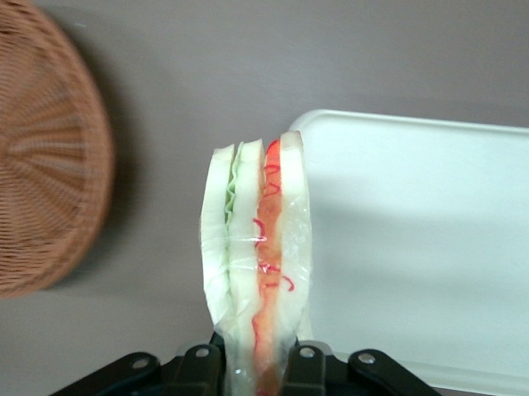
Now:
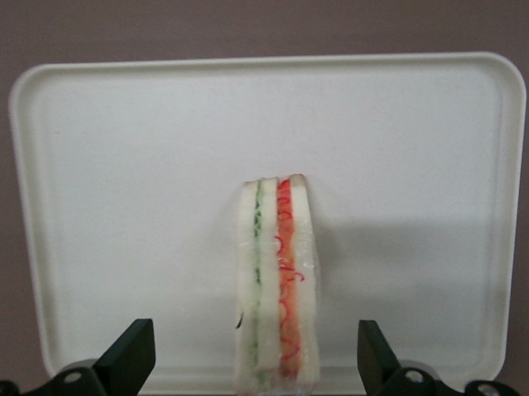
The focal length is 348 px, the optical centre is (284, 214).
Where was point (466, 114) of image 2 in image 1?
out of view
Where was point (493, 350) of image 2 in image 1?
out of view
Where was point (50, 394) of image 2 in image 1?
on the gripper
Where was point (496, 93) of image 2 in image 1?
out of view
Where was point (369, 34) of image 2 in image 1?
out of view
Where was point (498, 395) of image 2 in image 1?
on the gripper
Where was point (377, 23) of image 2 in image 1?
out of view
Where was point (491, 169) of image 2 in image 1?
out of view
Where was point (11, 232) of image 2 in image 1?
hidden
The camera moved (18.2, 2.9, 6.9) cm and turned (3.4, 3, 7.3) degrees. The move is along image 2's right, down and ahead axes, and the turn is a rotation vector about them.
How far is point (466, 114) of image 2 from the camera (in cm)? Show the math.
Match in image 1: out of view, so can't triangulate
Depth ≈ 25.8 cm
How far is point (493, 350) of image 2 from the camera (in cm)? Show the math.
Match in image 1: out of view, so can't triangulate
Depth ≈ 28.3 cm
